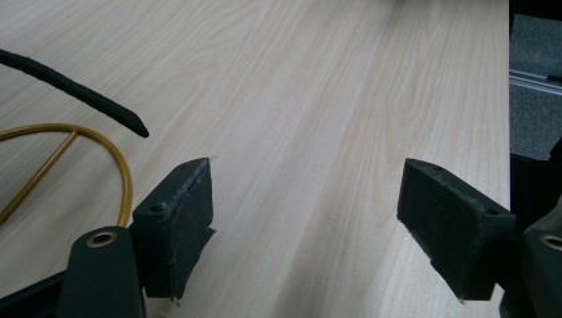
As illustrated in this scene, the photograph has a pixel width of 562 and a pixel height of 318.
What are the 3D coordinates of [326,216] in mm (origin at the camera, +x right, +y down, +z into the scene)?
(27, 34, 170)

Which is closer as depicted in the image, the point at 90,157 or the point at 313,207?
the point at 313,207

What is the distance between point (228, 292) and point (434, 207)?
111 millimetres

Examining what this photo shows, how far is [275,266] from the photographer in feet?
0.51

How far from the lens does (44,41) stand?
0.28 m

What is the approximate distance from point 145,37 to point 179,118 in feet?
0.39

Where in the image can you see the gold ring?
[122,172]

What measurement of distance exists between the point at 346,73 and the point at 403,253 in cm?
14.8

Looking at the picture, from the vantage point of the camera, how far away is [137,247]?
2.72 inches

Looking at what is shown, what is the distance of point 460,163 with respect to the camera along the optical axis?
18.6 cm

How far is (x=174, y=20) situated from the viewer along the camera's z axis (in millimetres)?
293

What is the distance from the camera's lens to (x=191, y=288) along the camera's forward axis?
15.0cm

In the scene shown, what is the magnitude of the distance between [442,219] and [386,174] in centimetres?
10.7

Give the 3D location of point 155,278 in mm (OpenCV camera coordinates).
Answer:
(-31, 30, 72)

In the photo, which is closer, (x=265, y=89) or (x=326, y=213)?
(x=326, y=213)

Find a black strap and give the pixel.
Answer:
(80, 96)

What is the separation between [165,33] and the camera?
0.28m

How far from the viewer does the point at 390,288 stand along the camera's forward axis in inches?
5.77

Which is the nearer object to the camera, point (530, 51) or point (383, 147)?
point (383, 147)
